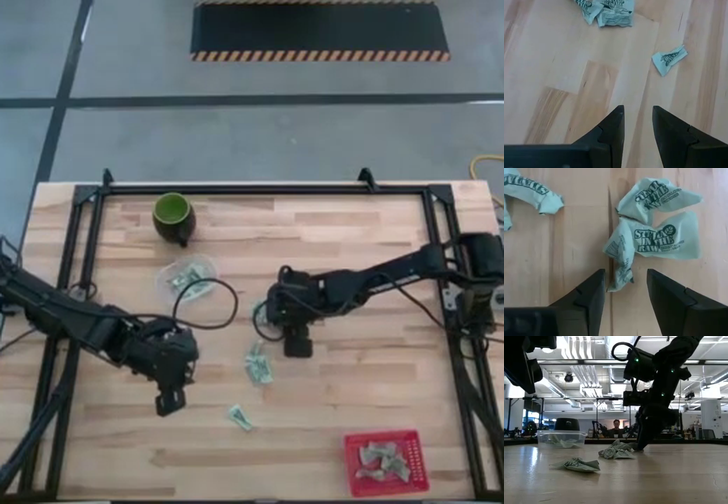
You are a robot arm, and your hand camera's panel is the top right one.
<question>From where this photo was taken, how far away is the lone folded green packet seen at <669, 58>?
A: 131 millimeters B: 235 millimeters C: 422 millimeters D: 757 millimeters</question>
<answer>B</answer>
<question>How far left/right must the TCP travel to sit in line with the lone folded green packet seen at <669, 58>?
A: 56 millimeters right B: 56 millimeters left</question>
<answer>A</answer>
